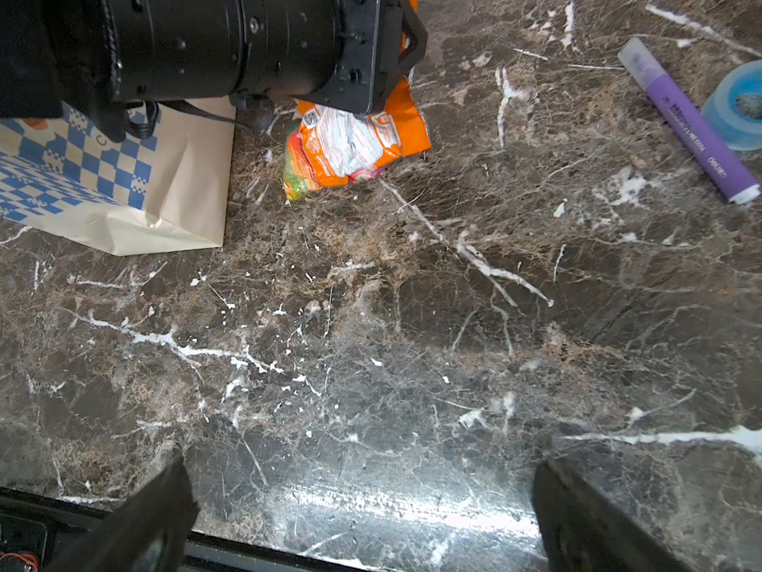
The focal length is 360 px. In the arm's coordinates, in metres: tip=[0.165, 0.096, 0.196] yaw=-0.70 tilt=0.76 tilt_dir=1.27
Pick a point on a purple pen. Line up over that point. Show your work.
Purple pen: at (727, 172)
Spot straight below the gripper: (453, 408)
Gap right in the picture ≈ 0.181 m
Gap up in the picture ≈ 0.144 m
Picture right, in the arm's axes = (cos(yaw), sin(yaw)) = (cos(-0.70), sin(-0.70)) = (0.765, -0.644)
Picture up, in the arm's axes = (-sin(yaw), cos(yaw)) = (0.644, 0.765)
Move = gap right · picture right + gap up · picture up = 0.181 · (0.765, -0.644) + 0.144 · (0.644, 0.765) = (0.231, -0.006) m
New position = tip + move = (0.165, 0.096) + (0.231, -0.006) = (0.396, 0.090) m
Distance to move = √(0.231² + (-0.006)²) = 0.231 m
Lined up before moving (within 0.02 m)? 0.231 ≥ 0.02, so no
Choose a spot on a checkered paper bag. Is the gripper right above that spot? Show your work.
Checkered paper bag: at (131, 196)
Spot straight below the gripper: (453, 408)
Gap right in the picture ≈ -0.225 m
Gap up in the picture ≈ 0.146 m
Picture right, in the arm's axes = (cos(yaw), sin(yaw)) = (cos(-0.70), sin(-0.70)) = (0.765, -0.644)
Picture up, in the arm's axes = (-sin(yaw), cos(yaw)) = (0.644, 0.765)
Move = gap right · picture right + gap up · picture up = -0.225 · (0.765, -0.644) + 0.146 · (0.644, 0.765) = (-0.078, 0.257) m
New position = tip + move = (0.165, 0.096) + (-0.078, 0.257) = (0.087, 0.353) m
Distance to move = √((-0.078)² + 0.257²) = 0.269 m
Lined up (within 0.02 m)? 0.269 ≥ 0.02, so no
